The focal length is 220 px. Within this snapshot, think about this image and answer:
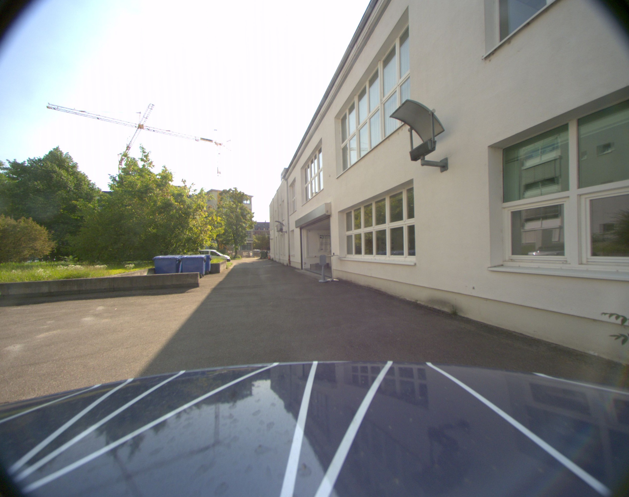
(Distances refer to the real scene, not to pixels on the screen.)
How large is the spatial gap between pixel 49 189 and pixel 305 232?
28702 mm

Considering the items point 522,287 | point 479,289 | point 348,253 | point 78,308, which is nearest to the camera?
point 522,287

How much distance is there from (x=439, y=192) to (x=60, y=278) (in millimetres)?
12316

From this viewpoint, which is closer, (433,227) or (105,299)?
(433,227)

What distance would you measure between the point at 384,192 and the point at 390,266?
2.23 meters

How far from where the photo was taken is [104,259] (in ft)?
49.3

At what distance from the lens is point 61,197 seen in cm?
2261

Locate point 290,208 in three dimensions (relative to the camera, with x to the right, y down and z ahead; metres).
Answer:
(-2.35, -3.98, 20.69)

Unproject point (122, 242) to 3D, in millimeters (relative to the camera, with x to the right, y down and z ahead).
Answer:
(-12546, -542, 14352)

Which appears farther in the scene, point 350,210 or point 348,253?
point 348,253

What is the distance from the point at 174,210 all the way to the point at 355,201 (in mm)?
14826

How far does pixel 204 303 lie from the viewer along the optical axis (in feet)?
22.9

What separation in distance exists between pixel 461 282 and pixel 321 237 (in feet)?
43.7

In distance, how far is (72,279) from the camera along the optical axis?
7.92 metres

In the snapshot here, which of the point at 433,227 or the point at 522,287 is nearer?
the point at 522,287

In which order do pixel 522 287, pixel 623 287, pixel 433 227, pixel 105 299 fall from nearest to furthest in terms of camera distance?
pixel 623 287 → pixel 522 287 → pixel 433 227 → pixel 105 299

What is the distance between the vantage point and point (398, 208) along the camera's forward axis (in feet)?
26.2

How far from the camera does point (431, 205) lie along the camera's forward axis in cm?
491

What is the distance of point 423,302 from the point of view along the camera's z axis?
5184mm

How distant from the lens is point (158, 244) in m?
17.4

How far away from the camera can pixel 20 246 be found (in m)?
13.6

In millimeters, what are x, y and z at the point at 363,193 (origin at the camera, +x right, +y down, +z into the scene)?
(1684, -2000, 7716)

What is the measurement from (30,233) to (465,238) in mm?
22571
